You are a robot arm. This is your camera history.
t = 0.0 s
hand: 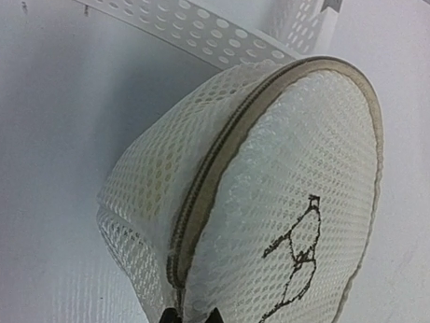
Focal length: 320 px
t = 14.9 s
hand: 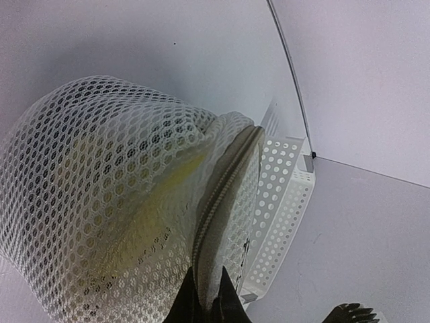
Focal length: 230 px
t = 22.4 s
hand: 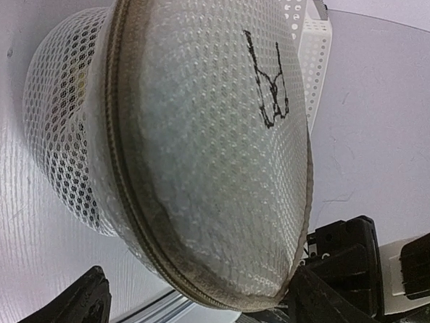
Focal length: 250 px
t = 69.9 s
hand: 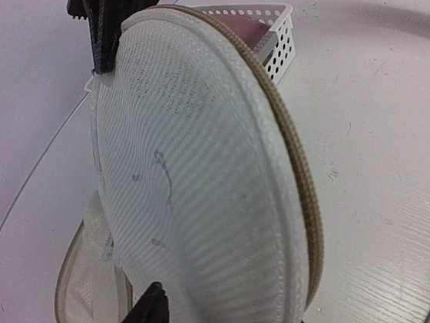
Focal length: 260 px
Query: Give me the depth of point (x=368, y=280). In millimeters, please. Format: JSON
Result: {"answer_mm": 183}
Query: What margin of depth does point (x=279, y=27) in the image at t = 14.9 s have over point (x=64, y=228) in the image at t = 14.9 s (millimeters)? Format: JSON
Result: {"answer_mm": 284}
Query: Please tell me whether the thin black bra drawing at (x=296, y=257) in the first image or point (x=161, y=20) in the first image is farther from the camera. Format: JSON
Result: {"answer": "point (x=161, y=20) in the first image"}
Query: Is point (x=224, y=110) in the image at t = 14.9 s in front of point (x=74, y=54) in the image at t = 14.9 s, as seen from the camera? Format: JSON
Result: {"answer": false}
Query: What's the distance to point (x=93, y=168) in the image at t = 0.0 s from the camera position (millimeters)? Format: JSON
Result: {"answer_mm": 237}
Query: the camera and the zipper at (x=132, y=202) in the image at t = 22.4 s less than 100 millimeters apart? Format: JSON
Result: {"answer": true}
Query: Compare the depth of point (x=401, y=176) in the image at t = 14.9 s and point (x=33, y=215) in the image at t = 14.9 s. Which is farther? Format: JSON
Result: {"answer": "point (x=401, y=176) in the image at t = 14.9 s"}
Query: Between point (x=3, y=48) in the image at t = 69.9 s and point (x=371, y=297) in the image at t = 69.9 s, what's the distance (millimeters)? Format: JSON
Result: {"answer_mm": 742}
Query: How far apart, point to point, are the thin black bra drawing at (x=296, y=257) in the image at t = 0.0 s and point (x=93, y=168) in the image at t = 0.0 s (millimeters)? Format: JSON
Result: {"answer_mm": 175}
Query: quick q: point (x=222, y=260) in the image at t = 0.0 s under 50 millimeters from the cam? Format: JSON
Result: {"answer": false}
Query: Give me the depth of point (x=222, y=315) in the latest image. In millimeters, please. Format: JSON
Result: {"answer_mm": 79}
